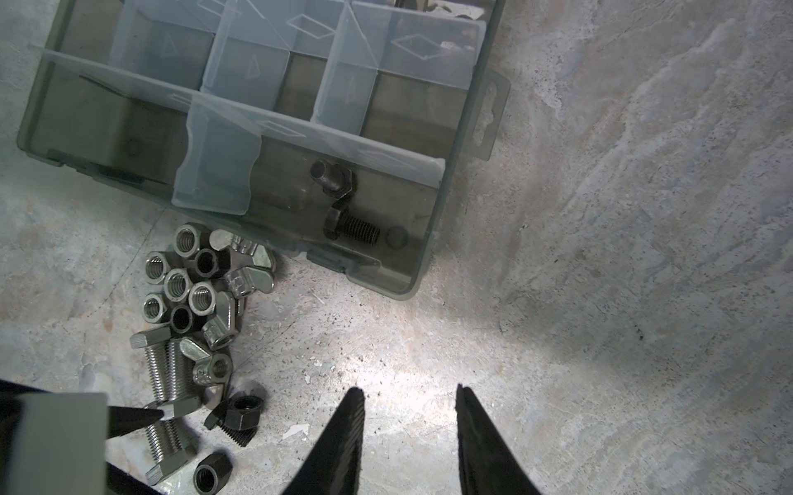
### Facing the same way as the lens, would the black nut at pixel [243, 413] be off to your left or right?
left

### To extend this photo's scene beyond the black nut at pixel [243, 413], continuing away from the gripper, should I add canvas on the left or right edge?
left

